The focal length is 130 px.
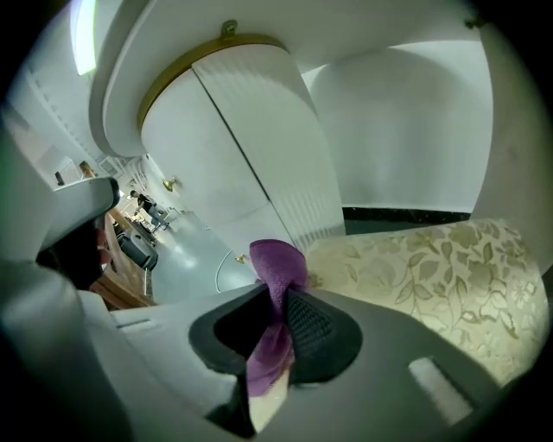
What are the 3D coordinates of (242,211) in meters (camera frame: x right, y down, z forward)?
(-0.057, -0.014, 0.213)

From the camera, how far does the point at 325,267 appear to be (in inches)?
5.53

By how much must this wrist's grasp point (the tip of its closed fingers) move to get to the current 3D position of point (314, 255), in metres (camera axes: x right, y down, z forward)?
(0.056, -0.006, 0.057)

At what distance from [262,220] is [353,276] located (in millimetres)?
160

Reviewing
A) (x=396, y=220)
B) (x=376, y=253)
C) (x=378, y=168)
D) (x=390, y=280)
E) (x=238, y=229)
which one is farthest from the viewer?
(x=396, y=220)

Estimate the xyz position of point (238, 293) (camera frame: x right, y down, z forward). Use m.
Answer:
(-0.028, 0.054, 0.087)

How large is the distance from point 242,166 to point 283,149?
0.217 feet

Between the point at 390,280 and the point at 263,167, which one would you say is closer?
the point at 390,280

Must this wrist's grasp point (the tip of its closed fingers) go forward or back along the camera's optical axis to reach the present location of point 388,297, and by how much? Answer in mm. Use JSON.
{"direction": "back", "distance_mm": 22}

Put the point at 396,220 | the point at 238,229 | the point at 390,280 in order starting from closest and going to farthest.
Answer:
the point at 390,280 < the point at 238,229 < the point at 396,220

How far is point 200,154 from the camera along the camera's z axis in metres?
0.153

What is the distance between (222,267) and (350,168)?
1.045m

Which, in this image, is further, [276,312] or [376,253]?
[376,253]

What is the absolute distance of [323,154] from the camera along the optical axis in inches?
9.25

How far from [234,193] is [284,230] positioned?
10.9cm

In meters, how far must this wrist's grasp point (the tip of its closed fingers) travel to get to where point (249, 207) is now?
0.131

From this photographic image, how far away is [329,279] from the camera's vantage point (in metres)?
0.127

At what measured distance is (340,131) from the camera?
0.432 m

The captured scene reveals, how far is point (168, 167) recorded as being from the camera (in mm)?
170

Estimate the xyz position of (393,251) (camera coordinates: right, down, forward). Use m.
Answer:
(0.126, 0.034, 0.111)

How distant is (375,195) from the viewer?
1.741 feet

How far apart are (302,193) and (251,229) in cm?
11.4

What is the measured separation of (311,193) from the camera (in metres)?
0.237

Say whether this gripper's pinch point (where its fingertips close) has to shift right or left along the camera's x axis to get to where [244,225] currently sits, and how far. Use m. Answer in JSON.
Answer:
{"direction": "left", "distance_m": 0.053}

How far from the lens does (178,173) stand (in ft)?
0.572

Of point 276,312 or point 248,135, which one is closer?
point 276,312

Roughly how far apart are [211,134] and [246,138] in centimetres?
4.6
